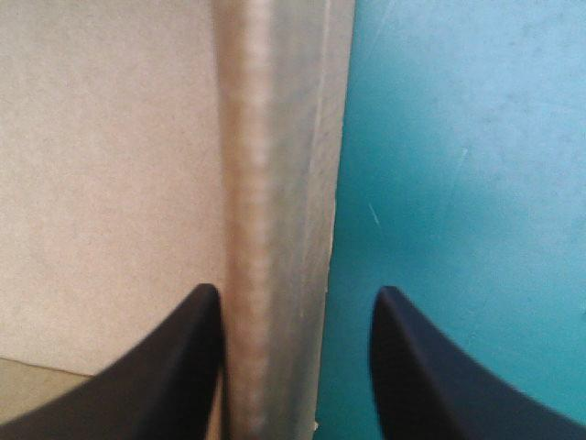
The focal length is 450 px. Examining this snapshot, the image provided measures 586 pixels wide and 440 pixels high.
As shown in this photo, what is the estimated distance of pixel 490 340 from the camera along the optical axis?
0.516 feet

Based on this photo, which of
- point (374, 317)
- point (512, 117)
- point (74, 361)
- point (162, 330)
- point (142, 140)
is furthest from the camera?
point (74, 361)

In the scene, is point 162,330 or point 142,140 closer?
point 162,330

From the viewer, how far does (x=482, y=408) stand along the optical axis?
6.8 centimetres

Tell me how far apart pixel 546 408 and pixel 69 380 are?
190 mm

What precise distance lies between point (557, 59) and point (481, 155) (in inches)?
1.32

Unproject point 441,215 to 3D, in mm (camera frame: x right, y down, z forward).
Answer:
(49, 6, 150)

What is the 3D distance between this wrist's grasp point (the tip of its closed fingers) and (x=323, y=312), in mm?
45

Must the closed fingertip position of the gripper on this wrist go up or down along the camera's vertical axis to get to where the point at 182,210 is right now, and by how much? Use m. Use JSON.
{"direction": "up", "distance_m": 0.028}

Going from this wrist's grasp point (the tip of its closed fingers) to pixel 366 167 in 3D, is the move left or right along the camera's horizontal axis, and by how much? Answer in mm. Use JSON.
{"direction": "right", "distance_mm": 24}

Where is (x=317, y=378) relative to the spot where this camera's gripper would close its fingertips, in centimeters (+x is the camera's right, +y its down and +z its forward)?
(0.8, 3.6, 5.0)

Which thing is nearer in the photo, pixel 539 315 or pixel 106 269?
pixel 539 315

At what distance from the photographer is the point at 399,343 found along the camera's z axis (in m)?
0.095

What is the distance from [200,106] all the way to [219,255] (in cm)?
5.4

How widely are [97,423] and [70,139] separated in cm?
13.2

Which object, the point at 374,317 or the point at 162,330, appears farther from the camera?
the point at 374,317

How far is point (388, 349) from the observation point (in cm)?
10.3

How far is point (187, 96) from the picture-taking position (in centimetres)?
15.5

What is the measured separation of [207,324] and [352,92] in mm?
85

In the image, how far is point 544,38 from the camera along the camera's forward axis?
5.16 inches

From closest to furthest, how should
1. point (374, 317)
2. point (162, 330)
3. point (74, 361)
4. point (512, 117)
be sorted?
point (162, 330)
point (374, 317)
point (512, 117)
point (74, 361)

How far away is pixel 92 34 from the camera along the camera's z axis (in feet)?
0.514

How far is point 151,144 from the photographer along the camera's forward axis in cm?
16.2

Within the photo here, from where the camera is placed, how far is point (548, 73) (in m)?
0.133

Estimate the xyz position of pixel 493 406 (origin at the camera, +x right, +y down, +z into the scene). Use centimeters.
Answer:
(3.0, 3.1, 6.9)

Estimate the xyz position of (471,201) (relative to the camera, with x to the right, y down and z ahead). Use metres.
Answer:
(0.058, 0.001, 0.147)
